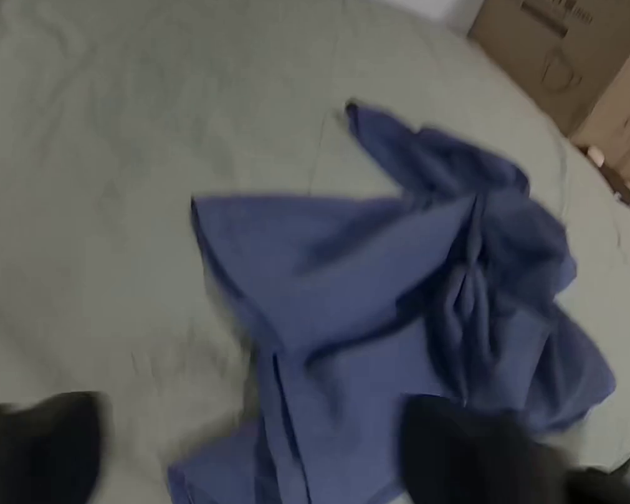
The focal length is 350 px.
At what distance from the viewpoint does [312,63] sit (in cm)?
43.7

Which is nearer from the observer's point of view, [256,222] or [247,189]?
[256,222]

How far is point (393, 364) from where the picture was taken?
21.5 centimetres

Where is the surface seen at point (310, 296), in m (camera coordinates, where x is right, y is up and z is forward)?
(-0.002, -0.027, 0.213)

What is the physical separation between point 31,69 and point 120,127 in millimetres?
176

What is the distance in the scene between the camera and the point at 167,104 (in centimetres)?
29.7

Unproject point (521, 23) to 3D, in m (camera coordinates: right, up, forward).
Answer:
(0.649, 0.652, 0.806)

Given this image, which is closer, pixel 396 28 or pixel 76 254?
pixel 76 254

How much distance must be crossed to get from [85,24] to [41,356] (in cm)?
47.2

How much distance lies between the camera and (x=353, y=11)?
0.70 metres

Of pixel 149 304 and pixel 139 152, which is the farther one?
pixel 139 152

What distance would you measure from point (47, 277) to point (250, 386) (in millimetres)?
138

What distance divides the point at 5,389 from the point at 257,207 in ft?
0.65

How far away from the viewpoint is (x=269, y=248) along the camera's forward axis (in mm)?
230

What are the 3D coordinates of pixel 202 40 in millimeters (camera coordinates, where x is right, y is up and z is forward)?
(-140, 282, 397)

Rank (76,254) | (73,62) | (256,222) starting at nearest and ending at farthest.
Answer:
(76,254), (256,222), (73,62)

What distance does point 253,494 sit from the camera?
0.14 meters

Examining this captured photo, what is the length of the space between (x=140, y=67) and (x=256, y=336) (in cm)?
32.3

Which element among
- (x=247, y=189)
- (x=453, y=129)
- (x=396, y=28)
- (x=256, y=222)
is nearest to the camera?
(x=256, y=222)

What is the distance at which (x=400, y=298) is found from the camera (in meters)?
0.25

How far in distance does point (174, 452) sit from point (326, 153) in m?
0.27

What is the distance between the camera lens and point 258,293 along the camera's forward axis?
8.10 inches

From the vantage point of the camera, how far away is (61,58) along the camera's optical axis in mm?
297
